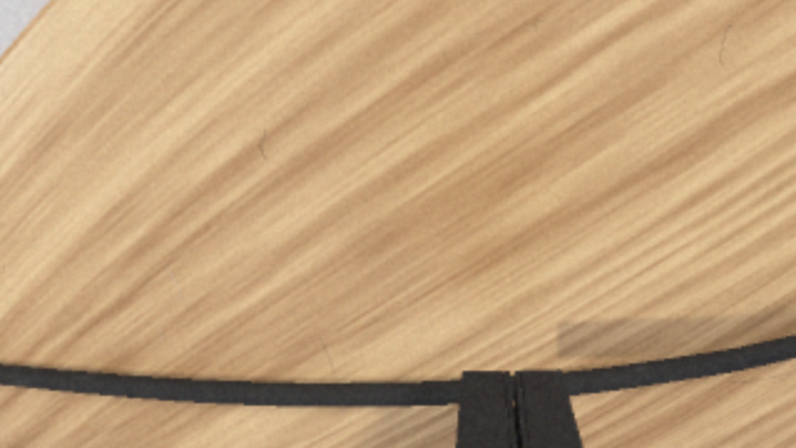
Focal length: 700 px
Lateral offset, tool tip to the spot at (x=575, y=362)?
About 1.7 centimeters to the right.
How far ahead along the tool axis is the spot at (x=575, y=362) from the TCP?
1.9 centimeters forward.
